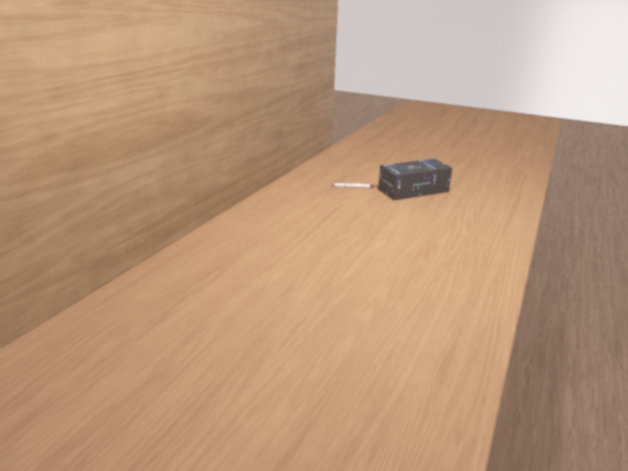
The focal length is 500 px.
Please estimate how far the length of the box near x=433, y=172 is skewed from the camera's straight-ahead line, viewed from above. 66 degrees.
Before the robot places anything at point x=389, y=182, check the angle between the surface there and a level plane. 90 degrees.
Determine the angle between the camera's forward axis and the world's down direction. 63 degrees.
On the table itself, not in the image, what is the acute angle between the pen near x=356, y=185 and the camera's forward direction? 89 degrees.
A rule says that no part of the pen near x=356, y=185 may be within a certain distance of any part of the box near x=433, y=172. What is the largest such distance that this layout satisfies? 1.1cm.
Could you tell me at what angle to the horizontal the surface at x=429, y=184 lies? 90 degrees.
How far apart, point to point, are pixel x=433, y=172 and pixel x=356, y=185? 17.4cm.
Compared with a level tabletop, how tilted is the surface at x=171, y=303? 0 degrees.
